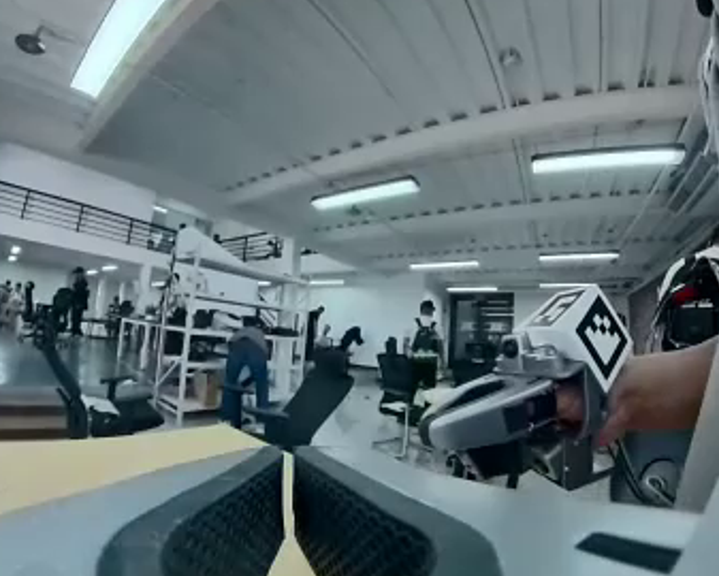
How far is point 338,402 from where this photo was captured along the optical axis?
67.80 inches

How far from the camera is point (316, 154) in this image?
3.083m

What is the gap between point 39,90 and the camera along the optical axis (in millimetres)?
1560

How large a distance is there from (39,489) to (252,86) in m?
2.574

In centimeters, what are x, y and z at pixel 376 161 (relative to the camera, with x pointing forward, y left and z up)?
(288.1, -18.1, 115.3)

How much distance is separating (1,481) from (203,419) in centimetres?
300.5

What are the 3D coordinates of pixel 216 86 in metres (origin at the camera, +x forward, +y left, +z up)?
(2.017, 0.996, 1.534)

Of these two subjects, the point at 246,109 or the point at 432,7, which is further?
the point at 246,109

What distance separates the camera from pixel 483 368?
9.119 ft

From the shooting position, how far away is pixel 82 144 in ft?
7.142

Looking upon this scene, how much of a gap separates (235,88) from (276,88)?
1.013 ft

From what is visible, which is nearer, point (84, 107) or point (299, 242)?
point (84, 107)

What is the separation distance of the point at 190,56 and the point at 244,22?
19.14 inches

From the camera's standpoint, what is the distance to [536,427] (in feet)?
0.748

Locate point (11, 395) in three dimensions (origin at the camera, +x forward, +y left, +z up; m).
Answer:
(1.651, 2.874, -0.945)

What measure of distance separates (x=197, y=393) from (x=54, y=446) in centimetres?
287.4

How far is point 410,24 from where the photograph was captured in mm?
1615

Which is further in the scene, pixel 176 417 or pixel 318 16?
pixel 176 417

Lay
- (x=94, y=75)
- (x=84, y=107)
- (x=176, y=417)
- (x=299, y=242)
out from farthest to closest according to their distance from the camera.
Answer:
(x=299, y=242) > (x=176, y=417) > (x=84, y=107) > (x=94, y=75)

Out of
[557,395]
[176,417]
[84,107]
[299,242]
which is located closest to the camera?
[557,395]

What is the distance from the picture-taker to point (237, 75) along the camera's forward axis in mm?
1941

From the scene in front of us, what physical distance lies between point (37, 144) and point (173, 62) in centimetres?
167.6

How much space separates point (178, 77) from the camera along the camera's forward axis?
1860 mm
